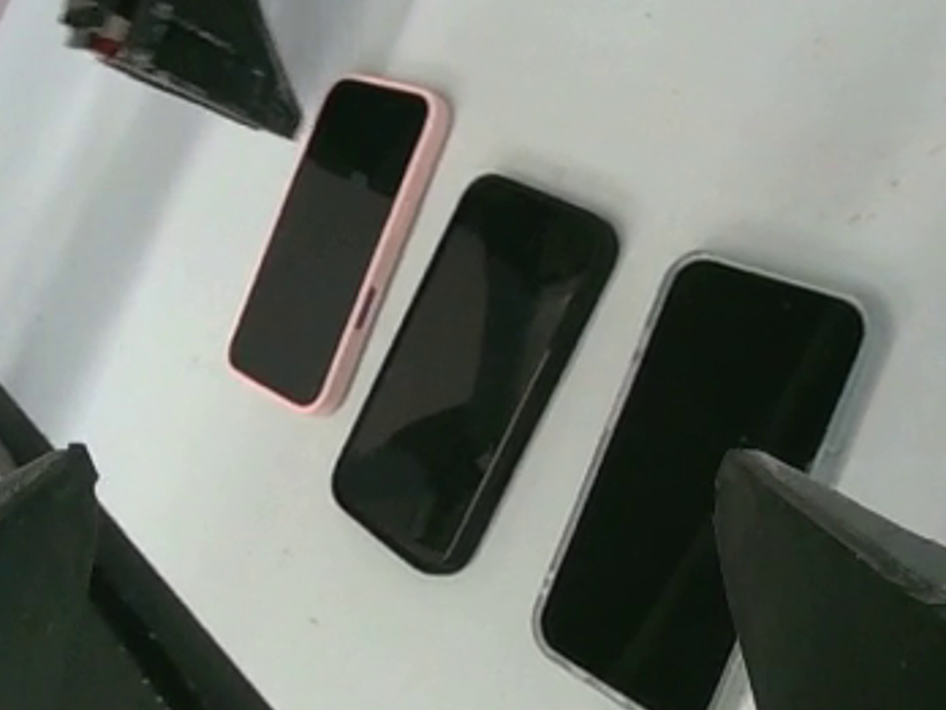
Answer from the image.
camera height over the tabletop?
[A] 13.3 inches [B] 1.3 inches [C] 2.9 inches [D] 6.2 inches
A
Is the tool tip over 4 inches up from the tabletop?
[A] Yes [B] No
A
